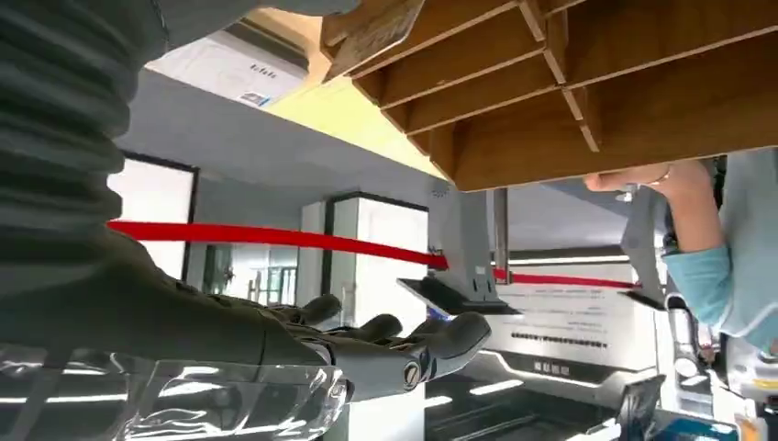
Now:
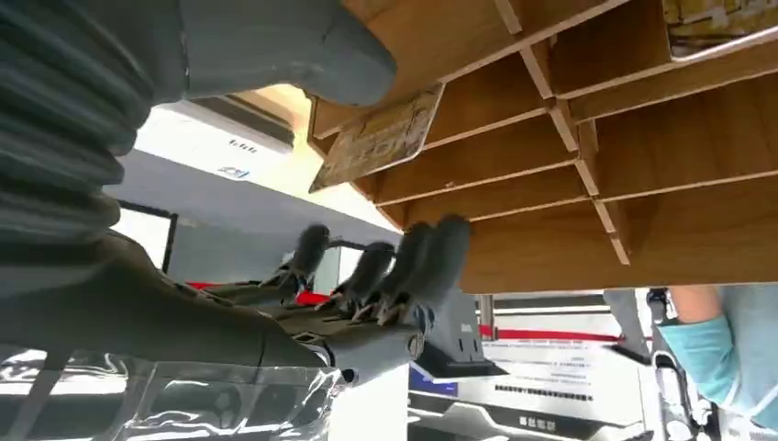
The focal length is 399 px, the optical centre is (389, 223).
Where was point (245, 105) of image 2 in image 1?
[262, 31]
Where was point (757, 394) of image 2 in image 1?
[747, 316]
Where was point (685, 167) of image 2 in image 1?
[637, 51]
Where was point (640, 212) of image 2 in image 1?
[614, 106]
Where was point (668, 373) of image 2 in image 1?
[679, 314]
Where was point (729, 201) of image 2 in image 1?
[687, 89]
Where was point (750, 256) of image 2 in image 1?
[698, 135]
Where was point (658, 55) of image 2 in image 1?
out of view
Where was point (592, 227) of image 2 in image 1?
[571, 122]
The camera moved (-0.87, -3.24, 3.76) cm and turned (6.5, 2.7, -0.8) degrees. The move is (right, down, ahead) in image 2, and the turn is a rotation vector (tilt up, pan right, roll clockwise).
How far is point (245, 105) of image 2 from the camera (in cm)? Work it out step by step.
Same point in image 1: (262, 31)
Lens distortion: small
With the camera's turn undone = (262, 31) rotated by (-6.5, -2.7, 0.8) degrees = (250, 80)
Parallax in y = 80 − 105 = -25 px
Pixels from centre = 80 − 223 = -143 px
Depth = (focal length × move down − pixels from centre × move ahead) ÷ parallax = (399 × (-3.24) − (-143) × 3.76) ÷ (-25) = (-1292.76 − (-537.68)) ÷ (-25) = -755.08 ÷ (-25) = 30.2 cm
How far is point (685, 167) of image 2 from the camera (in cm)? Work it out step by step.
Same point in image 1: (637, 51)
Lens distortion: small
With the camera's turn undone = (637, 51) rotated by (-6.5, -2.7, 0.8) degrees = (604, 109)
Parallax in x = 604 − 685 = -81 px
Pixels from centre = 604 − 389 = 215 px
Depth = (focal length × move right − pixels from centre × move ahead) ÷ parallax = (399 × (-0.87) − 215 × 3.76) ÷ (-81) = (-347.13 − 808.4) ÷ (-81) = -1155.53 ÷ (-81) = 14.3 cm
